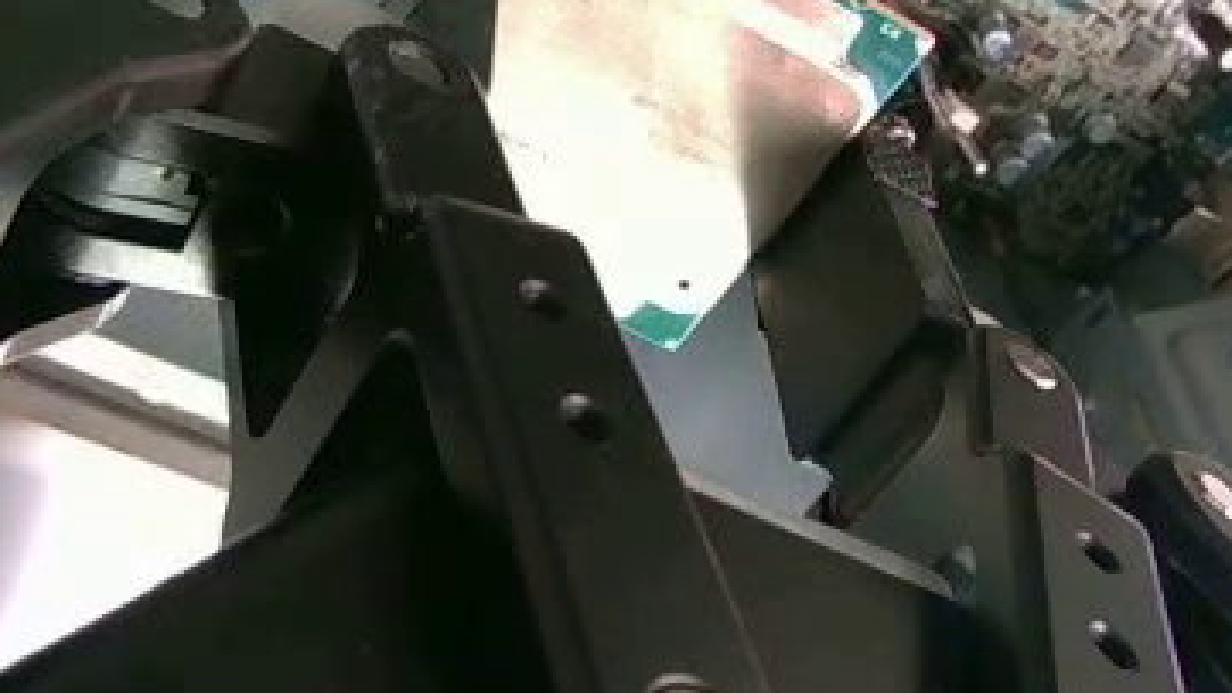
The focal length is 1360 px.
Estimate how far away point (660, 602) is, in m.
0.070
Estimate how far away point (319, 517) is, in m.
0.076
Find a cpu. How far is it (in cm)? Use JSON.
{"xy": [677, 76], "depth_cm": 14.9}
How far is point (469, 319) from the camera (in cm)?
8.4
